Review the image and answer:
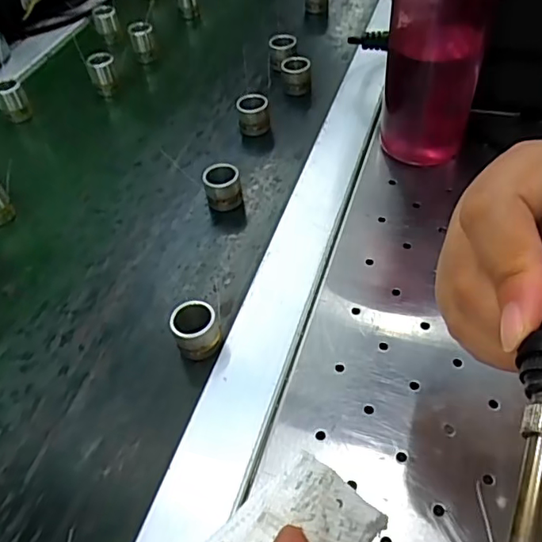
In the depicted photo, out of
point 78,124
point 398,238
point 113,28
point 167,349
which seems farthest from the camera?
point 113,28

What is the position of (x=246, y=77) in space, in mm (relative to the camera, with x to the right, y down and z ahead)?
(-23, -177, 510)

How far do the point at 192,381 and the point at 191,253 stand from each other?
0.10 meters

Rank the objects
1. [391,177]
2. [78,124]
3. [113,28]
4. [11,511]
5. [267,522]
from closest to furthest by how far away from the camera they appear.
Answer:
[267,522]
[11,511]
[391,177]
[78,124]
[113,28]

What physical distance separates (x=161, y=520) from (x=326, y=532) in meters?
0.07

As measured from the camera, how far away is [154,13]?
2.216ft

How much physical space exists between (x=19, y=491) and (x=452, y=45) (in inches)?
14.20

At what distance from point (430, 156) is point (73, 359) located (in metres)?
0.28

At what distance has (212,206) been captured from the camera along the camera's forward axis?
1.269 feet

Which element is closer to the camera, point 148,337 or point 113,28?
point 148,337

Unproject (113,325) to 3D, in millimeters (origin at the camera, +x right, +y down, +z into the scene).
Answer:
(-93, 32, 329)

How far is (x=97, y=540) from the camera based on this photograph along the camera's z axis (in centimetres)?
24.5

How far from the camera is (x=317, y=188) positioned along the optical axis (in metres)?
0.38

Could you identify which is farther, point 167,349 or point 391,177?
point 391,177

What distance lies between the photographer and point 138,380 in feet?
0.99

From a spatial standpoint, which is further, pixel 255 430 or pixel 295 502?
pixel 255 430

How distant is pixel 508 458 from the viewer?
0.811 feet

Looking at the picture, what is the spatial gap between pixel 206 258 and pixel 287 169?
0.318 ft

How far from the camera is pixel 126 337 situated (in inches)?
12.76

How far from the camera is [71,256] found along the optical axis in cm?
37.0

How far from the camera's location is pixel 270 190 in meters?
0.39

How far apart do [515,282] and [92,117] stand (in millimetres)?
445

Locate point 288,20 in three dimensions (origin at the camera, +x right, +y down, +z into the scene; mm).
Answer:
(20, -281, 626)
